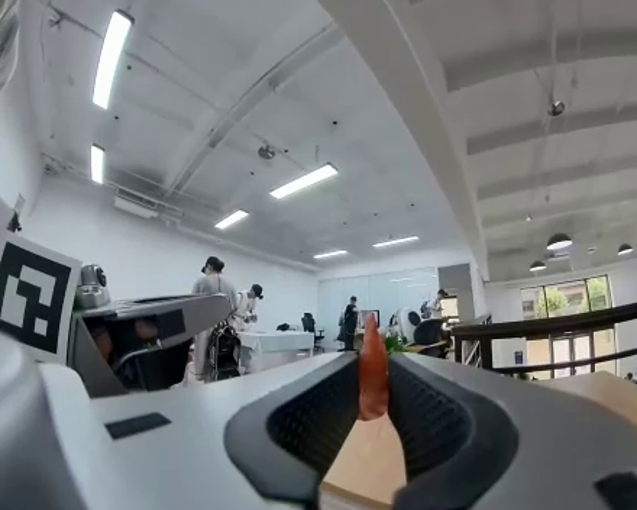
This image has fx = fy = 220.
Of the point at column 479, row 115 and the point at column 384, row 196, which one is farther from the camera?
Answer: The point at column 384, row 196
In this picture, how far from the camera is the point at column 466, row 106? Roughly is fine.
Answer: 7 ft
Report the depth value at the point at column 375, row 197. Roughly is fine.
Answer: 16 ft
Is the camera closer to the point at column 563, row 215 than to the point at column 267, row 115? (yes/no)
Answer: No
